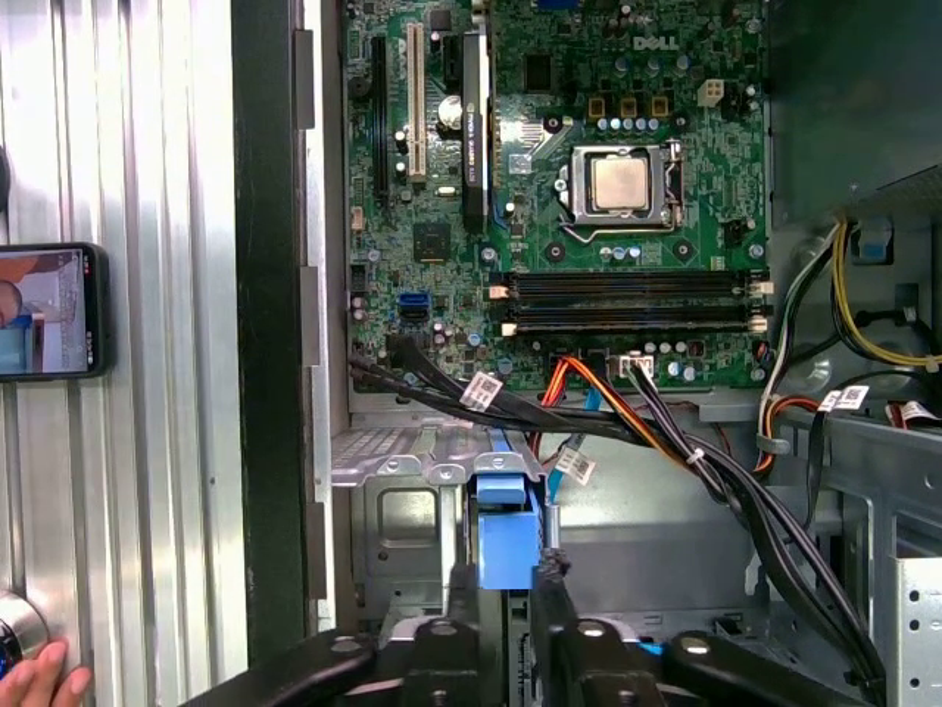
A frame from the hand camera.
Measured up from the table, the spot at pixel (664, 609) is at 0.0 inches.
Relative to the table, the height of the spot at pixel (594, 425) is 2.7 inches.
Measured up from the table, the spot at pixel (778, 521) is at 3.4 inches.
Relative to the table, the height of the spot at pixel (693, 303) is 0.6 inches.
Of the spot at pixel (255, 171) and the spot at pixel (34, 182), the spot at pixel (34, 182) is lower.
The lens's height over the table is 13.9 inches.
